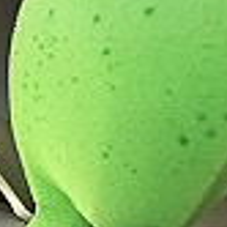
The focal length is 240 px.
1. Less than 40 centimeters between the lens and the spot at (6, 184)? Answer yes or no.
yes
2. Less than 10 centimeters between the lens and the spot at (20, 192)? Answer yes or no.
no
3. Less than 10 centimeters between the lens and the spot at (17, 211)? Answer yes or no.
no
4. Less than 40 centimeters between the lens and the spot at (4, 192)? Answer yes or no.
yes
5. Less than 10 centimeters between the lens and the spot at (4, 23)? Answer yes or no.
no
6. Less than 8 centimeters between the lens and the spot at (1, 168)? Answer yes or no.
no
